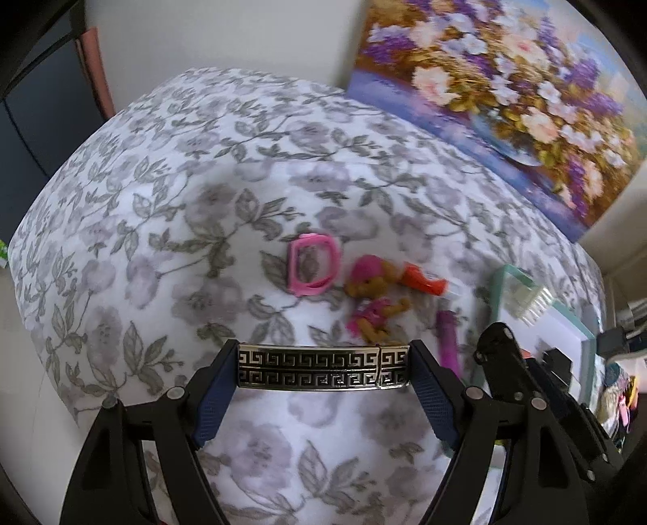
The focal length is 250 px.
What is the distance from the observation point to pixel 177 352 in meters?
0.20

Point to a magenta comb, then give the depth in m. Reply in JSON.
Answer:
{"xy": [449, 339], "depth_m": 0.221}

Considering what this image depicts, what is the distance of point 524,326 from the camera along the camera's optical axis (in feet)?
0.79

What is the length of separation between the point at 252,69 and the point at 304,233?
20.46 inches

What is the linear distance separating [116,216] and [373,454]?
41.0 cm

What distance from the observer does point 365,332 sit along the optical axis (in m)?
0.21

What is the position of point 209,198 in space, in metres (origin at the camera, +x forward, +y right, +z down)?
(0.263, -0.135, -0.095)

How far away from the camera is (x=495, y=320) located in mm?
215

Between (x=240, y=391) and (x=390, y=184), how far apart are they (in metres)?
0.29

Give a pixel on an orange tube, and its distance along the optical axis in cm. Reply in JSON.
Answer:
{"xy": [422, 278], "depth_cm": 23.0}

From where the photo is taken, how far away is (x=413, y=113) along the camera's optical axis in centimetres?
36.3

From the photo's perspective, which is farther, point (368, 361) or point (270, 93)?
point (270, 93)

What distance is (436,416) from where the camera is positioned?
0.247 ft

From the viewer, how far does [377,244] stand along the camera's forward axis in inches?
10.36

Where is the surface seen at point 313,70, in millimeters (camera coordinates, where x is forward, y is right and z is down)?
(402, -19, -455)

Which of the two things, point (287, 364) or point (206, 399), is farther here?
point (287, 364)

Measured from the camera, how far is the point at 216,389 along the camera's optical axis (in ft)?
0.26

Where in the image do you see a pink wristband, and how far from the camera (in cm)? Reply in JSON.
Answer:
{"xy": [311, 264], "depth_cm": 24.6}

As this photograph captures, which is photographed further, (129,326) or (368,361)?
(129,326)

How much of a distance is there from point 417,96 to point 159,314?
0.51m
